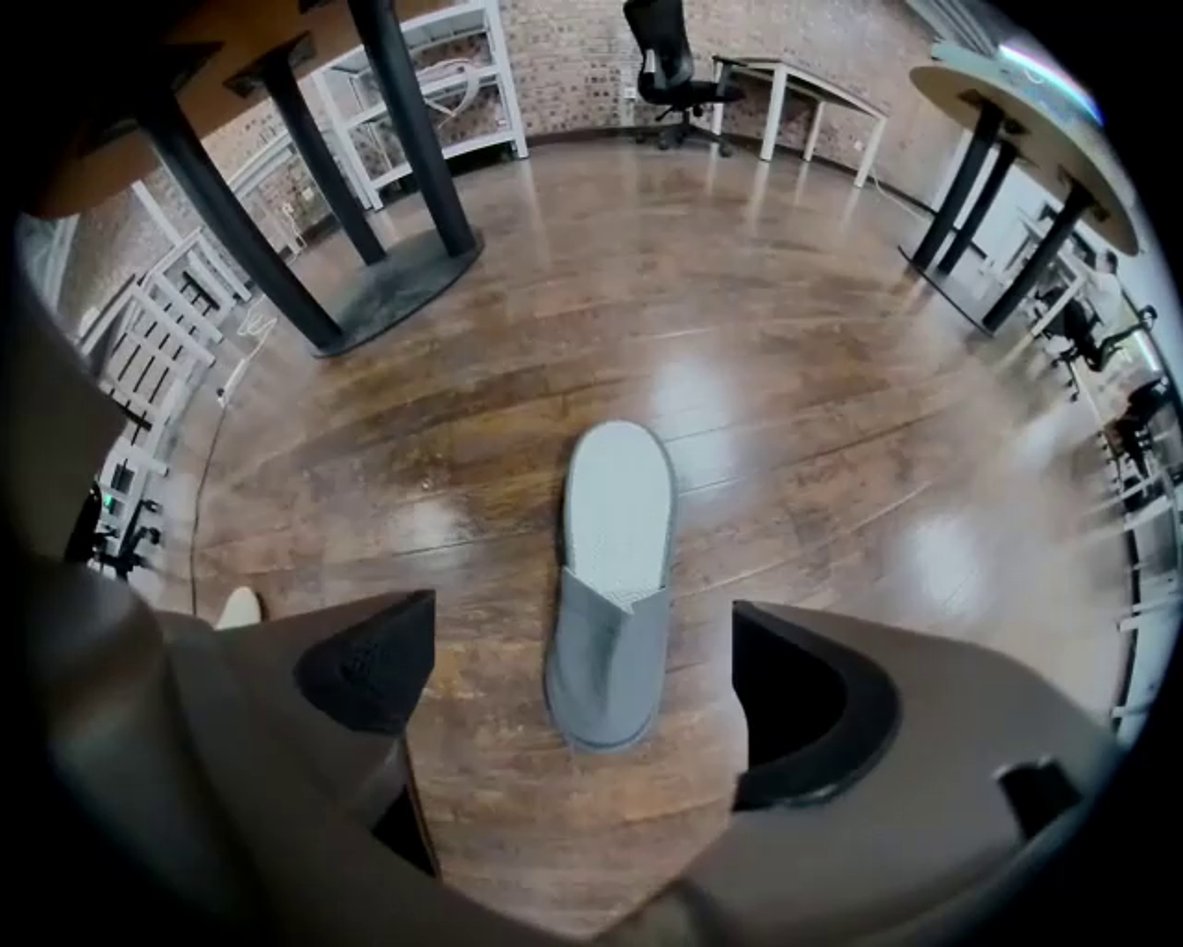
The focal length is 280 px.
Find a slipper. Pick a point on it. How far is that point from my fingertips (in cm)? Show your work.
Where the fingertips would meet: at (570, 599), depth ≈ 10.7 cm
Slipper: at (612, 581), depth ≈ 24.8 cm
Forward = object depth − fingertip depth = 24.8 − 10.7 = 14.1 cm
Right of the fingertips ≈ 3.0 cm
Down from the fingertips ≈ 5.3 cm
Total distance = √(forward² + right² + down²) = √(14.1² + 3.0² + 5.3²) = 15.4 cm
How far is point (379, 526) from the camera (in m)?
0.335
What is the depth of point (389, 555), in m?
0.319
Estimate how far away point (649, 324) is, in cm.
41.9
